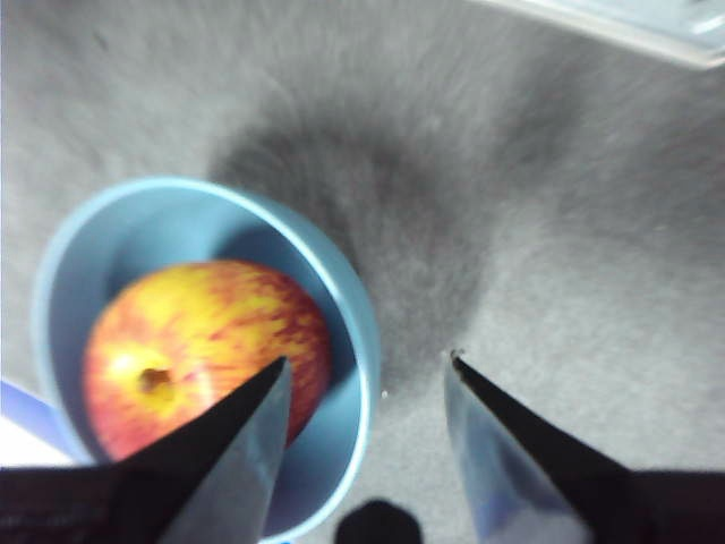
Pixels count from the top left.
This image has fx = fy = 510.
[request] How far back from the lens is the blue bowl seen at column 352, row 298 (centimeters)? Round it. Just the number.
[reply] 15
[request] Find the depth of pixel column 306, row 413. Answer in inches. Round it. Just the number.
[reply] 7
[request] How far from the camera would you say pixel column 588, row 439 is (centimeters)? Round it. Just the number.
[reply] 18
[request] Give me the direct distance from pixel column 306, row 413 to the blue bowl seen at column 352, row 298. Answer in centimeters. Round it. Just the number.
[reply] 5
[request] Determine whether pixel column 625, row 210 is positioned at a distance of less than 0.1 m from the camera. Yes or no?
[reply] No.
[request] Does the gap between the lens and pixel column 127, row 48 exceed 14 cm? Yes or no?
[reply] Yes.
